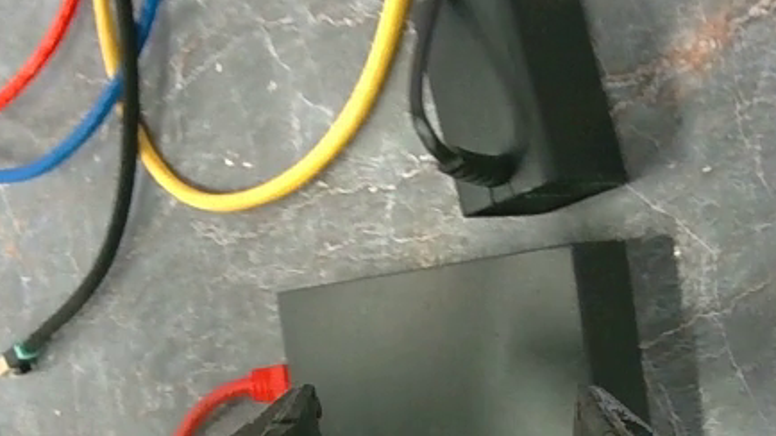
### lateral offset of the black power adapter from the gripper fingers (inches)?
right 0.5in

